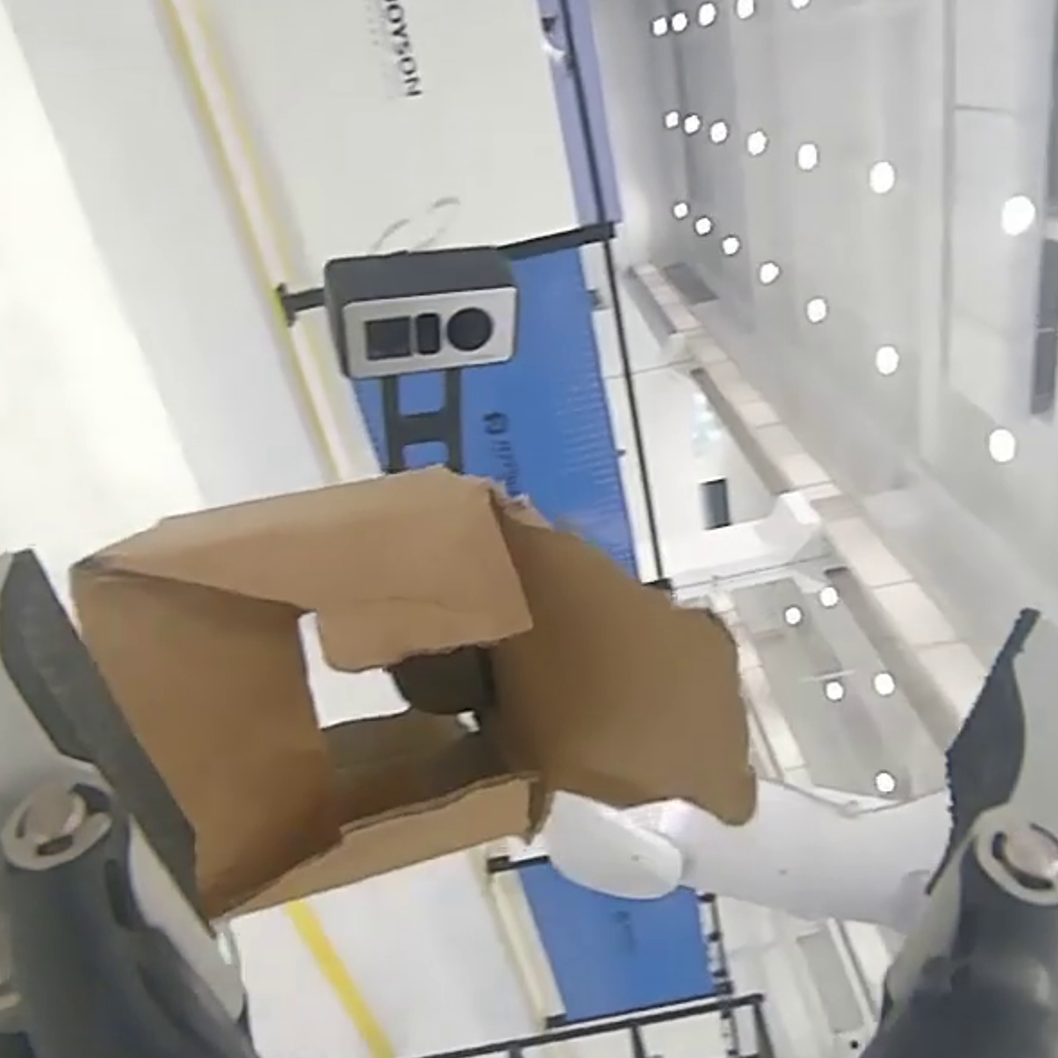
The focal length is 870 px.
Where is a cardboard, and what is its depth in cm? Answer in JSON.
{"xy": [608, 689], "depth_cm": 15.8}
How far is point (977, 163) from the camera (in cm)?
534.6
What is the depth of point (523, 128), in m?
2.729
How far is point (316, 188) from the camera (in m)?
2.799
